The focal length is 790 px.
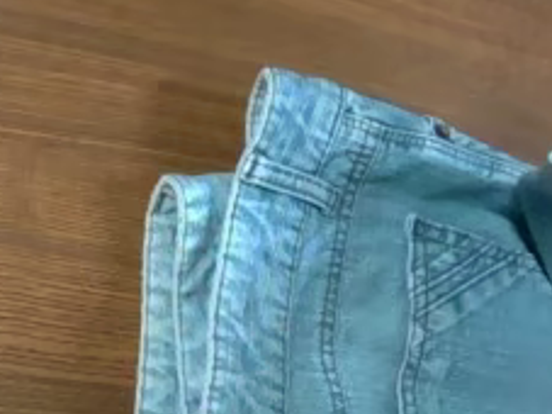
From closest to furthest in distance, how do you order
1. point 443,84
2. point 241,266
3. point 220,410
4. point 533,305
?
point 220,410 < point 241,266 < point 533,305 < point 443,84

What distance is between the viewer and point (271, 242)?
1.147 feet

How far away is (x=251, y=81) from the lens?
15.93 inches

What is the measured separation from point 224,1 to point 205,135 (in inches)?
2.95

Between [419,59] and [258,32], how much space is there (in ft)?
0.322

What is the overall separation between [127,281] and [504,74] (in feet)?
0.859

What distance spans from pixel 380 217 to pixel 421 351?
0.065 m

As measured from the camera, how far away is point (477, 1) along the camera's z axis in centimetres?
48.7

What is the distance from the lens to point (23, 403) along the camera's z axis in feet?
1.039

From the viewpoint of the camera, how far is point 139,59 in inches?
14.92

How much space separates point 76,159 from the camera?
353 mm

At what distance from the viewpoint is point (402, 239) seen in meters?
0.391

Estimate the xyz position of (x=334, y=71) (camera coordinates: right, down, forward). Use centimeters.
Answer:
(2.9, -7.1, 42.9)

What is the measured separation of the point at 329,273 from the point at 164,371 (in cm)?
9.0

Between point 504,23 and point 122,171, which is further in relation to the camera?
point 504,23

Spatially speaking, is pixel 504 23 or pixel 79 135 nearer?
pixel 79 135

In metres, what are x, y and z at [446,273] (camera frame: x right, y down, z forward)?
(0.079, 0.032, 0.392)

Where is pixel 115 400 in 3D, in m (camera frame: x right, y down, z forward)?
(-0.070, 0.084, 0.334)

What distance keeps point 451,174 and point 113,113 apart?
6.37 inches

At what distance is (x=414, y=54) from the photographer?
456mm

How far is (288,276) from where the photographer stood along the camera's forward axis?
352 mm

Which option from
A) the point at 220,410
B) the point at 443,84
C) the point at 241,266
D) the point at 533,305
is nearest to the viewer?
the point at 220,410
